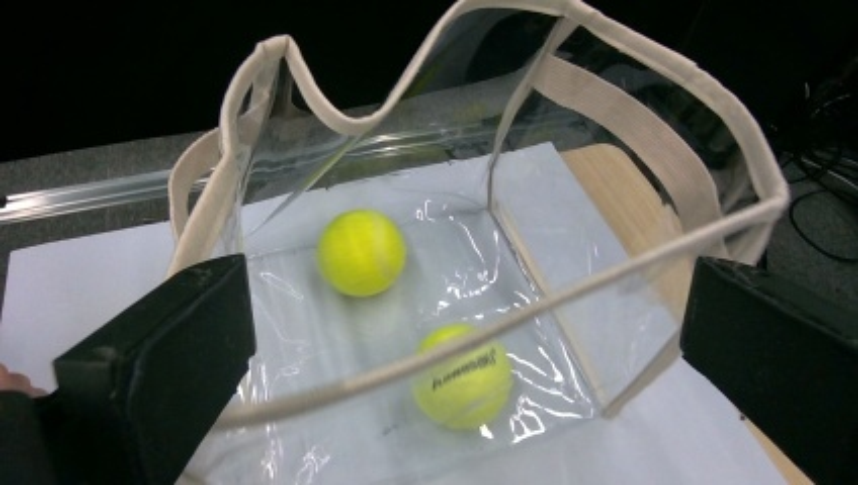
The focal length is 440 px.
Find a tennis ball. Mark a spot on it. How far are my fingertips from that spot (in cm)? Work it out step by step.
Where the fingertips would meet: at (462, 275), depth: about 11.2 cm
Tennis ball: at (361, 251), depth: about 33.2 cm
Forward = object depth - fingertip depth = 33.2 - 11.2 = 22.0 cm
Right of the fingertips: about -5.9 cm
Down from the fingertips: about -0.2 cm
Total distance = sqrt(forward^2 + right^2 + down^2) = sqrt(22.0^2 + (-5.9)^2 + (-0.2)^2) = 22.8 cm
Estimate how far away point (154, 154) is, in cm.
129.6
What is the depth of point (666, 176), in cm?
25.9
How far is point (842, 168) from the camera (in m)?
1.45
